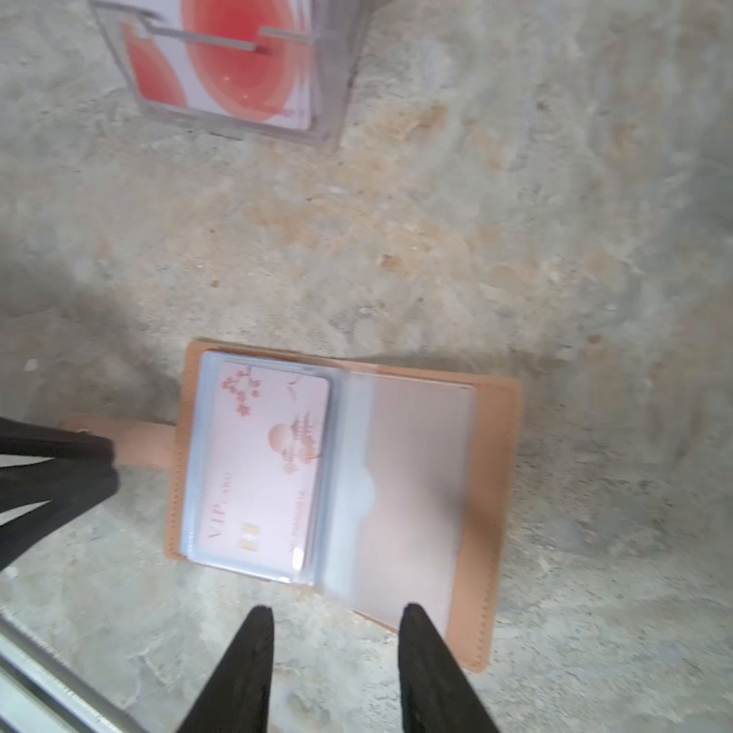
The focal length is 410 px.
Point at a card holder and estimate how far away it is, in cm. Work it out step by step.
Pixel: (412, 479)
Edge pixels: (172, 482), (505, 526)
Span in pixels = √((505 - 172)² + (526 - 482)²) = 336 px
Real span ≈ 15.4 cm
Distance from the camera = focal length · real span / span in pixels = 410 · 15.4 / 336 = 18.8 cm
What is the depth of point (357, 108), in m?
0.195
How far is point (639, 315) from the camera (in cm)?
17.2
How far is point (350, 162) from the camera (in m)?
0.195
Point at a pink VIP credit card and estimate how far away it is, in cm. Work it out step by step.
Pixel: (270, 408)
Edge pixels: (206, 461), (317, 476)
Span in pixels = √((317 - 206)² + (476 - 461)²) = 112 px
Real span ≈ 5.4 cm
Distance from the camera = focal length · real span / span in pixels = 410 · 5.4 / 112 = 19.8 cm
